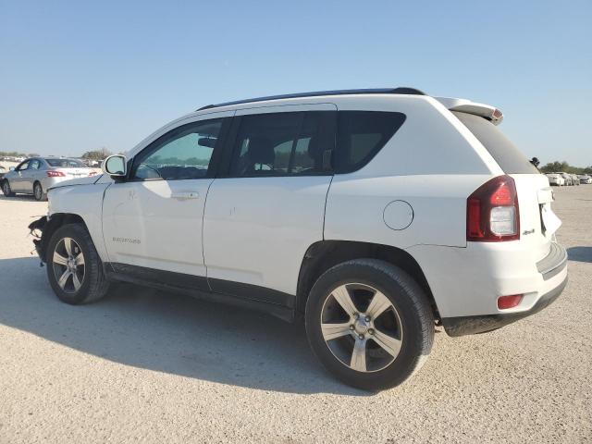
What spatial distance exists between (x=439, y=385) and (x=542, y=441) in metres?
0.73

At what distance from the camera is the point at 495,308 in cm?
269

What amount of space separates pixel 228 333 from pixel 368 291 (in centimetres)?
153

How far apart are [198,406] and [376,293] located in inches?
49.7

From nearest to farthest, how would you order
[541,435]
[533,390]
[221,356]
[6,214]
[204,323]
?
[541,435]
[533,390]
[221,356]
[204,323]
[6,214]

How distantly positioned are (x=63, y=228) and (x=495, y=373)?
4163mm

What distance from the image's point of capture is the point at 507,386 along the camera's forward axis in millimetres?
3088

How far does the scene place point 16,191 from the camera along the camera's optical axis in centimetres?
1870

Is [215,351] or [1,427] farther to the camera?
[215,351]

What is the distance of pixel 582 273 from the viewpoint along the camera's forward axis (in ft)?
20.8

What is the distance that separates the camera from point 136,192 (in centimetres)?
421

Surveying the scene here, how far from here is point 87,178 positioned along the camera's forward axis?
4.80 metres

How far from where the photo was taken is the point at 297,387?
3082 mm

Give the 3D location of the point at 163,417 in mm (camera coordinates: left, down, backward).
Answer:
(746, 1099, -2658)

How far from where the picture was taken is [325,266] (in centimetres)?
331

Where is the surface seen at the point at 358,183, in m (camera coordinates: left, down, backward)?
(-0.40, -0.25, -3.04)

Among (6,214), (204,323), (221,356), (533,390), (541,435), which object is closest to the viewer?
(541,435)

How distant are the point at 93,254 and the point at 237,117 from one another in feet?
6.63

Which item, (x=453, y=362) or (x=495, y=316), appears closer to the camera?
(x=495, y=316)

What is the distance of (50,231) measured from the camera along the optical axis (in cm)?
512

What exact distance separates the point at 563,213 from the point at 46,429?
17749 mm

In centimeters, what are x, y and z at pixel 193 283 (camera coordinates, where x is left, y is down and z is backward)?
(83, 50, -384)

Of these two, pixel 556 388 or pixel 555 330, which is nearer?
pixel 556 388
